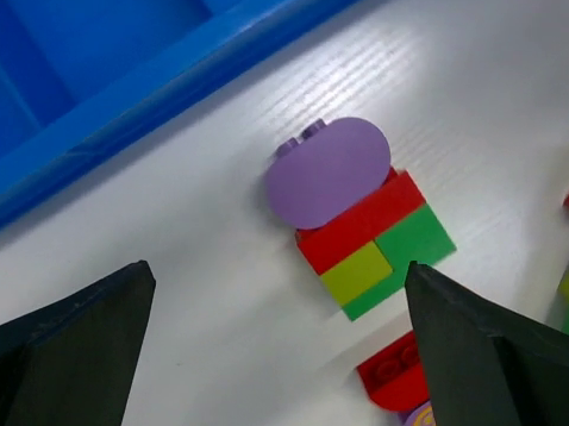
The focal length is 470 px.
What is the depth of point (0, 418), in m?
0.074
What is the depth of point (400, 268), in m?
0.226
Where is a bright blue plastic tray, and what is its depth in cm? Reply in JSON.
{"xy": [57, 52], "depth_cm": 23.1}
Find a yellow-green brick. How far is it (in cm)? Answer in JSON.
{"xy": [363, 269], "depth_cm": 22.6}
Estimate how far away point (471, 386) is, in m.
0.094
